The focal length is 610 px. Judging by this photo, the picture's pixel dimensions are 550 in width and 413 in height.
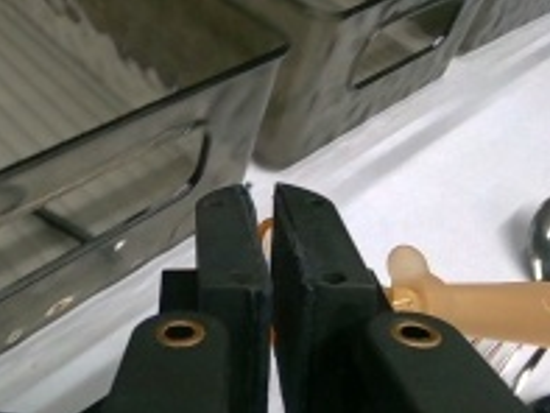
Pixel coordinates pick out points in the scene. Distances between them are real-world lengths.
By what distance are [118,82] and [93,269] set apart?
0.373 ft

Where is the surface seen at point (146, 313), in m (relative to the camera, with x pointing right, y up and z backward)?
(-0.044, -0.037, -0.203)

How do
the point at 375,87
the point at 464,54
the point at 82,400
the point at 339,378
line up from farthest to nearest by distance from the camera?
the point at 464,54, the point at 375,87, the point at 82,400, the point at 339,378

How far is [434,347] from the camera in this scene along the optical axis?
72 millimetres

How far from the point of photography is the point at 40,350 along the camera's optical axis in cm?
18.4

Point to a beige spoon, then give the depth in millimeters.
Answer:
[509,311], 149 millimeters

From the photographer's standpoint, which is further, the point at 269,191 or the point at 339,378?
the point at 269,191

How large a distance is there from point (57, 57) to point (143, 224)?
0.437 ft

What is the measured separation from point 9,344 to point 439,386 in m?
0.151

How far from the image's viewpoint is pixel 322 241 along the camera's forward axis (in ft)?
0.296

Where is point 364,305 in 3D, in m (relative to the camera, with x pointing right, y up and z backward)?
(0.011, -0.013, -0.080)

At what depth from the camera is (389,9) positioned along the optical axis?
0.240 meters

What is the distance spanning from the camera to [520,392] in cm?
22.2

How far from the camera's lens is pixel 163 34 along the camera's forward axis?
0.774 feet

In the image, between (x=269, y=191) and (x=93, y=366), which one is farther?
(x=269, y=191)

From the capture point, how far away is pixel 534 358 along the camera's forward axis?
0.235m

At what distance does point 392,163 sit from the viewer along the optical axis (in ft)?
0.953

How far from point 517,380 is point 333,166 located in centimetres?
11.3
